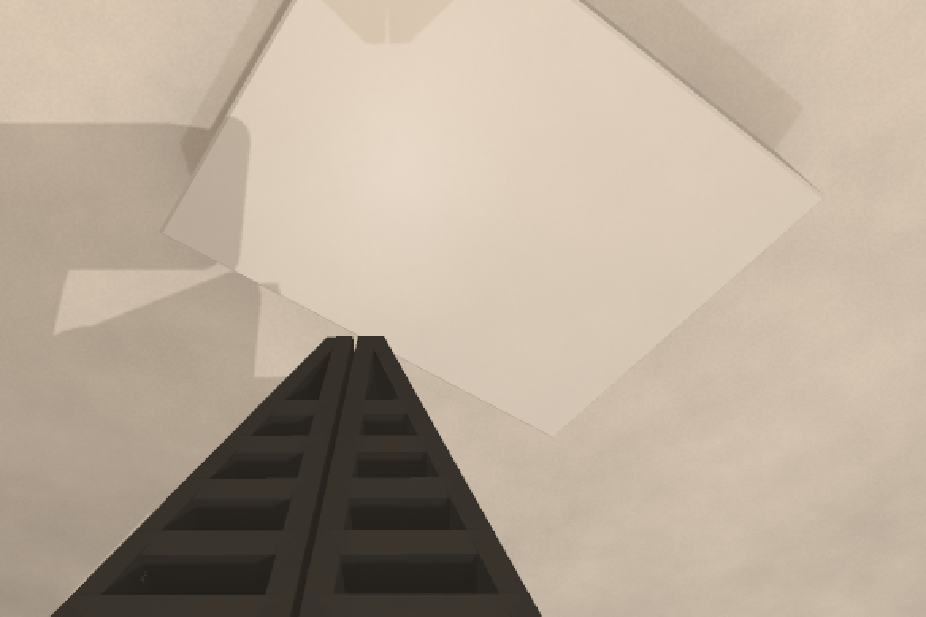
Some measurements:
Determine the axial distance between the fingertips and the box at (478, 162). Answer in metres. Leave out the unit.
0.059
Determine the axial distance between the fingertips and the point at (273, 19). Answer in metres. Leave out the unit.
0.083
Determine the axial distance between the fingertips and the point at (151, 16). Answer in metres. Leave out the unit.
0.082
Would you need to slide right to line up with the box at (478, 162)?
yes
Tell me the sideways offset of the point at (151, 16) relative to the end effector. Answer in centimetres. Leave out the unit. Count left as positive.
5.1
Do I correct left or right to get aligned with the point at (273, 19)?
left
